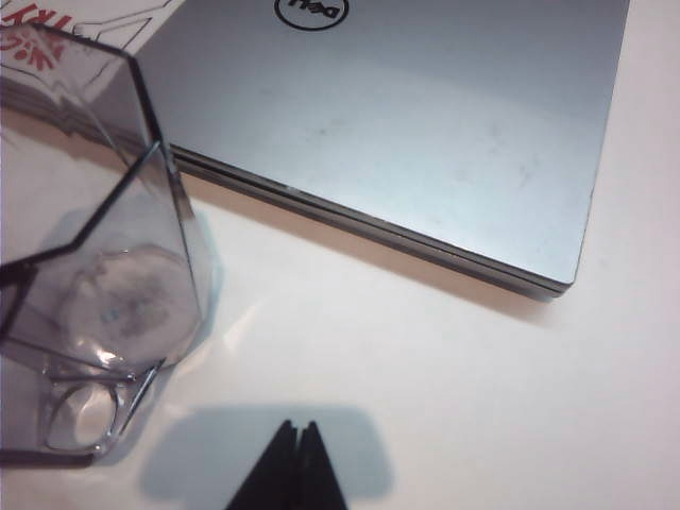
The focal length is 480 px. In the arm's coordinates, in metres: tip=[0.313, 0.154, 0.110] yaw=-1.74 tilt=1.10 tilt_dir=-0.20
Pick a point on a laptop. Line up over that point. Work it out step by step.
Laptop: at (432, 128)
Spot straight below the gripper: (305, 488)
Offset right in the picture ≈ 0.048 m
Offset up in the picture ≈ 0.150 m
Picture right, in the arm's axes = (cos(yaw), sin(yaw)) = (cos(-1.74), sin(-1.74)) = (-0.168, -0.986)
Picture up, in the arm's axes = (-sin(yaw), cos(yaw)) = (0.986, -0.168)
Move = offset right × picture right + offset up × picture up = 0.048 × (-0.168, -0.986) + 0.150 × (0.986, -0.168) = (0.140, -0.073) m
New position = tip + move = (0.313, 0.154) + (0.140, -0.073) = (0.453, 0.081) m
Distance to move = √(0.140² + (-0.073)²) = 0.158 m
Lined up before moving (within 0.02 m)? 0.158 ≥ 0.02, so no
